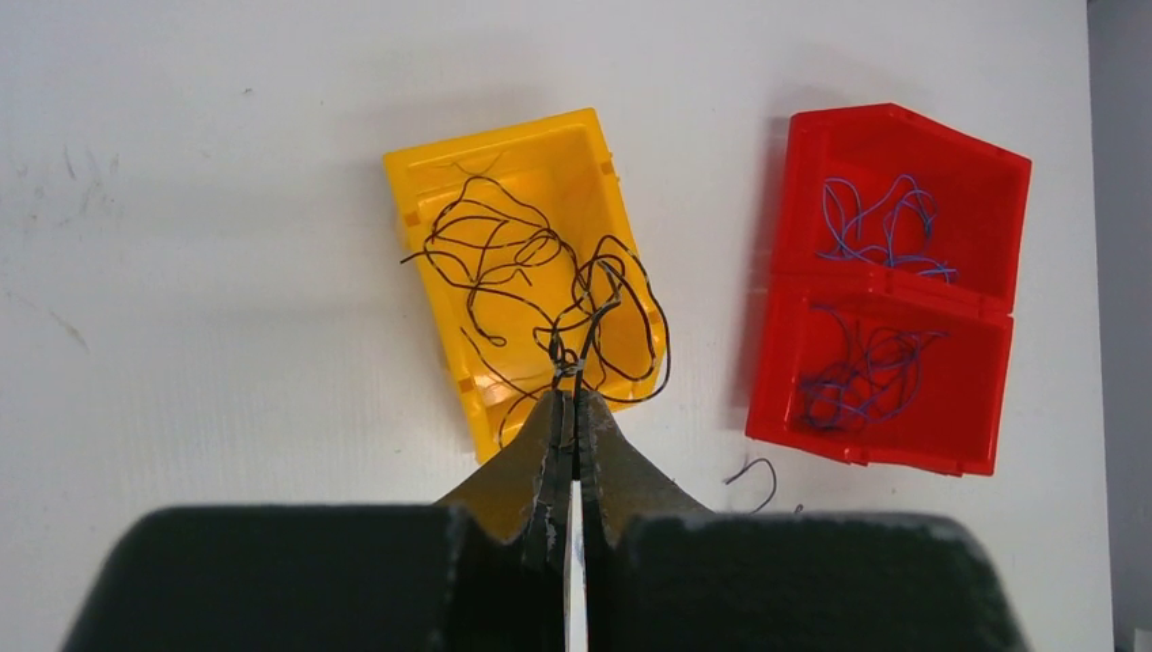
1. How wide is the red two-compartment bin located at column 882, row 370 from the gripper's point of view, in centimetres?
Best guess: 17.9 cm.
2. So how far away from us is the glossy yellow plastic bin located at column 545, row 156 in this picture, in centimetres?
The camera is 34.8 cm from the glossy yellow plastic bin located at column 545, row 156.
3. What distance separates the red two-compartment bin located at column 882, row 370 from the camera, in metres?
Depth: 0.480 m.
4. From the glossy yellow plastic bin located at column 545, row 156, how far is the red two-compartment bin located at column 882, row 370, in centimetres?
Around 32.6 cm, point to point.
